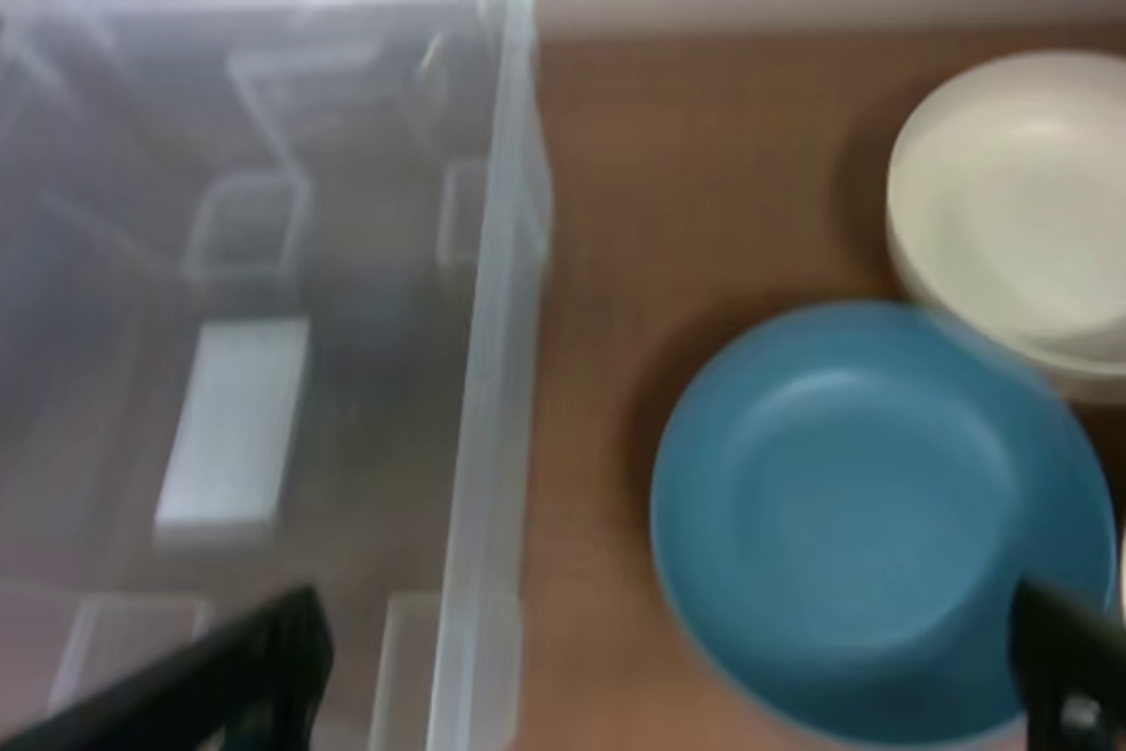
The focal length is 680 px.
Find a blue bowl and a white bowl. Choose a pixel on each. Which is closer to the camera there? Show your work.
Blue bowl: pixel (878, 478), depth ≈ 35.6 cm
White bowl: pixel (1097, 209), depth ≈ 41.4 cm
Comparison: 35.6 < 41.4
Closer to the camera: blue bowl
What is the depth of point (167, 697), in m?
0.068
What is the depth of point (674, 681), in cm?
32.4
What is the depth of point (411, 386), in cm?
40.2
